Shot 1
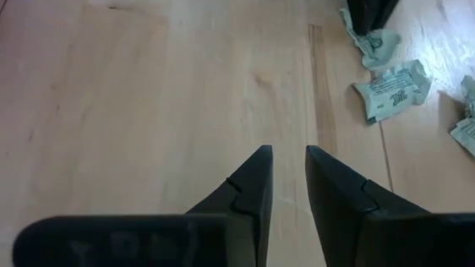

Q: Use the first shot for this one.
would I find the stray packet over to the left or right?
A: right
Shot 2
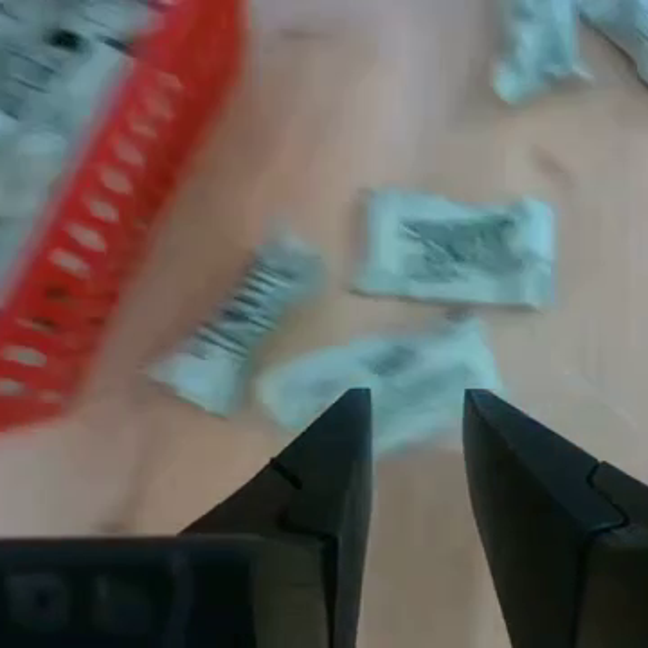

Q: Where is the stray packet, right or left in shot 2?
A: right
